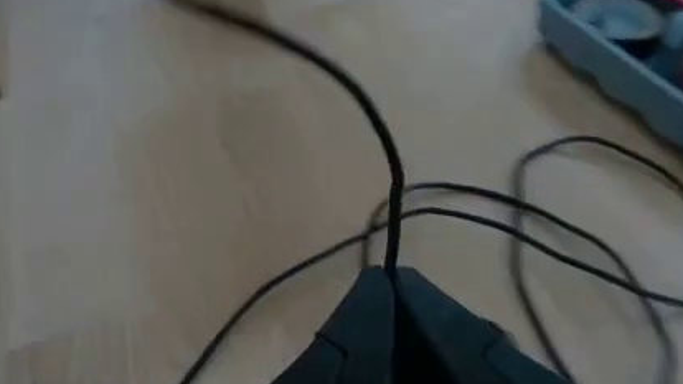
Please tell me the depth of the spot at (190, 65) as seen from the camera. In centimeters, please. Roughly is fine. Approximately 26 cm.
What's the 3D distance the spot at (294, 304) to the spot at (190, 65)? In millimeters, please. Approximately 137 mm.
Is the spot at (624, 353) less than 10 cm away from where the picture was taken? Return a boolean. False
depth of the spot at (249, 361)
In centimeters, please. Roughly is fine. Approximately 17 cm.
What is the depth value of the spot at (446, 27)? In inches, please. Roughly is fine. Approximately 11 in.
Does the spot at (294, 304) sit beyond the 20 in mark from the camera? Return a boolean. False
